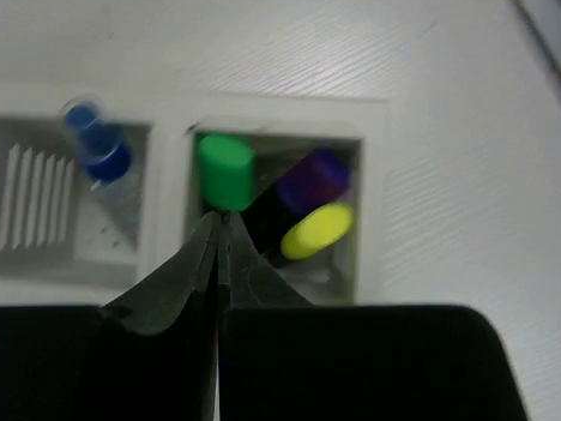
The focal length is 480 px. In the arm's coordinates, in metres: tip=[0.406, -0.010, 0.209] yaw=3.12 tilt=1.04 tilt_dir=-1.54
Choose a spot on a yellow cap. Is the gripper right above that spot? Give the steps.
Yellow cap: at (330, 222)
Where the gripper would land: (259, 231)
Error right in the image: about 0.038 m
Error up in the image: about 0.001 m
Image right, in the arm's axes = (cos(yaw), sin(yaw)) = (cos(3.12), sin(3.12)) = (-1.000, 0.022)
Image up, in the arm's axes = (-sin(yaw), cos(yaw)) = (-0.022, -1.000)
Move = error right * image right + error up * image up = 0.038 * (-1.000, 0.022) + 0.001 * (-0.022, -1.000) = (-0.038, 0.000) m
New position = tip + move = (0.406, -0.010) + (-0.038, 0.000) = (0.368, -0.010) m
Length of the move = sqrt((-0.038)^2 + 0.000^2) = 0.038 m
Lined up (within 0.02 m)? 0.038 >= 0.02, so no
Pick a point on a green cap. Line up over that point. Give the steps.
Green cap: at (227, 157)
Where the gripper would land: (259, 231)
Error right in the image: about -0.005 m
Error up in the image: about 0.029 m
Image right, in the arm's axes = (cos(yaw), sin(yaw)) = (cos(3.12), sin(3.12)) = (-1.000, 0.022)
Image up, in the arm's axes = (-sin(yaw), cos(yaw)) = (-0.022, -1.000)
Move = error right * image right + error up * image up = -0.005 * (-1.000, 0.022) + 0.029 * (-0.022, -1.000) = (0.004, -0.029) m
New position = tip + move = (0.406, -0.010) + (0.004, -0.029) = (0.410, -0.039) m
Length of the move = sqrt(0.004^2 + (-0.029)^2) = 0.029 m
Already lined up (within 0.02 m)? 0.029 >= 0.02, so no
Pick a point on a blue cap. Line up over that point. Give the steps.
Blue cap: at (103, 156)
Where the gripper would land: (259, 231)
Error right in the image: about -0.060 m
Error up in the image: about 0.031 m
Image right, in the arm's axes = (cos(yaw), sin(yaw)) = (cos(3.12), sin(3.12)) = (-1.000, 0.022)
Image up, in the arm's axes = (-sin(yaw), cos(yaw)) = (-0.022, -1.000)
Move = error right * image right + error up * image up = -0.060 * (-1.000, 0.022) + 0.031 * (-0.022, -1.000) = (0.059, -0.032) m
New position = tip + move = (0.406, -0.010) + (0.059, -0.032) = (0.465, -0.042) m
Length of the move = sqrt(0.059^2 + (-0.032)^2) = 0.067 m
Already lined up (within 0.02 m)? 0.067 >= 0.02, so no
